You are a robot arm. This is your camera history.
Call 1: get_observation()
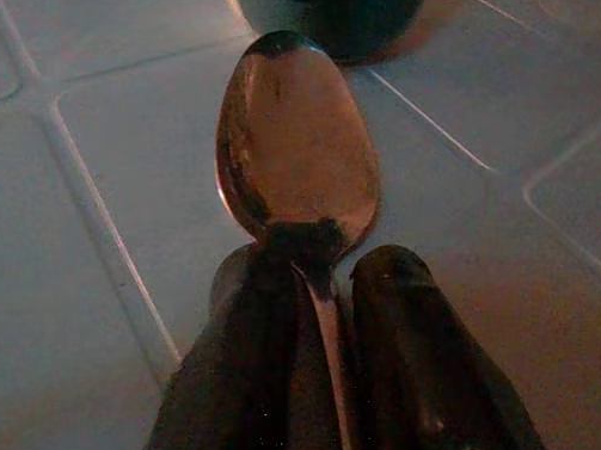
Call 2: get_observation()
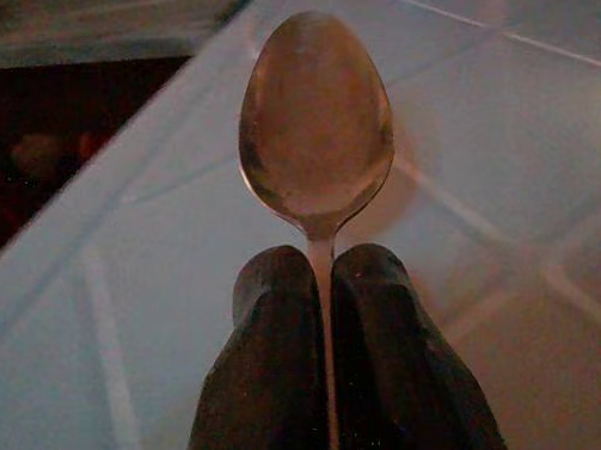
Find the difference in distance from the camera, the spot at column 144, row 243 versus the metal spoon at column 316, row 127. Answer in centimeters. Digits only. 3.7
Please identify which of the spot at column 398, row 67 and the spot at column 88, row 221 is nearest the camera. spot at column 88, row 221
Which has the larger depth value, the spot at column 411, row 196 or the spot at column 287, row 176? spot at column 411, row 196
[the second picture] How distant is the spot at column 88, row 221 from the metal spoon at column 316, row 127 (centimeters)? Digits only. 10.1
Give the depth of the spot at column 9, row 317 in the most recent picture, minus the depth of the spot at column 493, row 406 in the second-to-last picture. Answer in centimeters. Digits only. 8.2
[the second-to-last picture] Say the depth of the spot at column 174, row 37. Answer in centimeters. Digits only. 15.5
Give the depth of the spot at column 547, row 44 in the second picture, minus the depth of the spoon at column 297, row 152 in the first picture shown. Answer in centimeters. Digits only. 10.7
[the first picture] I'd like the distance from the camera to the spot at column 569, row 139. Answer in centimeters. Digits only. 15.6
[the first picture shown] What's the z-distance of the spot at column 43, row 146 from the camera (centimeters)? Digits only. 12.1
